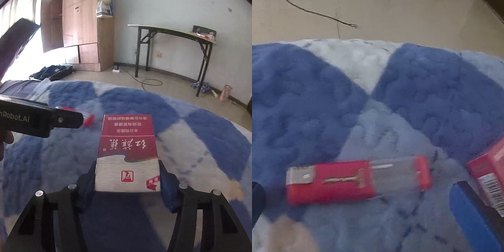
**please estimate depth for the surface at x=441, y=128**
15.4 cm

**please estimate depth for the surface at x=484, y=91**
18.3 cm

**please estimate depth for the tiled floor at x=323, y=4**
102.8 cm

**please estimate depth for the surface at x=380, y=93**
15.3 cm

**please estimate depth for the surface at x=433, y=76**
17.2 cm

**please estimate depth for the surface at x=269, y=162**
11.4 cm

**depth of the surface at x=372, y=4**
112.9 cm

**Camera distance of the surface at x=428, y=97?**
16.2 cm

